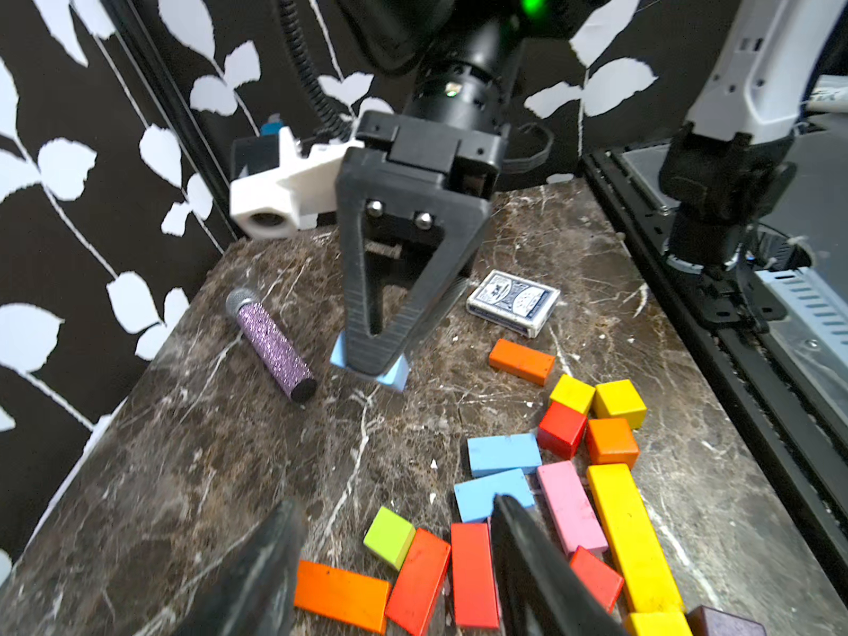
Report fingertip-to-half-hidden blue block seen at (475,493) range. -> Roughly 23.7 cm
